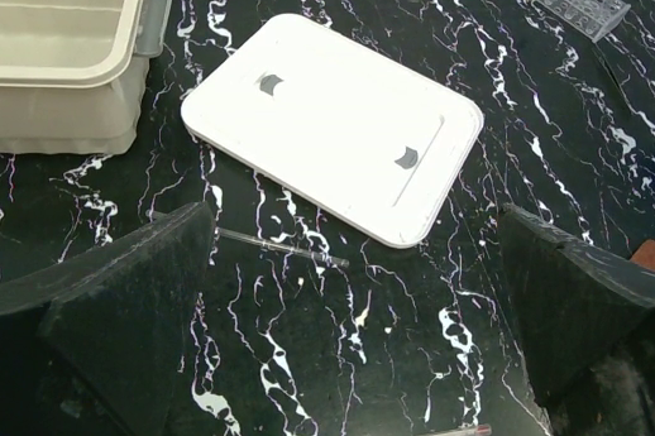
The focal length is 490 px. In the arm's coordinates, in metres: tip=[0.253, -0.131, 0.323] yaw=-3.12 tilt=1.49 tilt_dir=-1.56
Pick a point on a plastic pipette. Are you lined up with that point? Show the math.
Plastic pipette: pixel (476, 431)
Where the gripper would land, going straight down: (298, 398)
Error right in the picture ~ 0.148 m
Error up in the picture ~ -0.021 m
Picture right, in the arm's axes = (cos(yaw), sin(yaw)) = (cos(-3.12), sin(-3.12)) = (-1.000, -0.022)
Picture up, in the arm's axes = (-sin(yaw), cos(yaw)) = (0.022, -1.000)
Move = error right * picture right + error up * picture up = 0.148 * (-1.000, -0.022) + (-0.021) * (0.022, -1.000) = (-0.148, 0.018) m
Target = tip + move = (0.253, -0.131) + (-0.148, 0.018) = (0.105, -0.113) m
Distance to move = sqrt((-0.148)**2 + 0.018**2) = 0.149 m
Lined up (within 0.02 m)? 0.149 >= 0.02, so no
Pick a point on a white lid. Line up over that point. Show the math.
White lid: pixel (324, 115)
Where the gripper would land, going straight down: (298, 398)
Error right in the picture ~ 0.006 m
Error up in the picture ~ 0.292 m
Picture right, in the arm's axes = (cos(yaw), sin(yaw)) = (cos(-3.12), sin(-3.12)) = (-1.000, -0.022)
Picture up, in the arm's axes = (-sin(yaw), cos(yaw)) = (0.022, -1.000)
Move = error right * picture right + error up * picture up = 0.006 * (-1.000, -0.022) + 0.292 * (0.022, -1.000) = (0.000, -0.292) m
Target = tip + move = (0.253, -0.131) + (0.000, -0.292) = (0.253, -0.423) m
Distance to move = sqrt(0.000**2 + (-0.292)**2) = 0.292 m
Lined up before moving (within 0.02 m)? 0.292 >= 0.02, so no
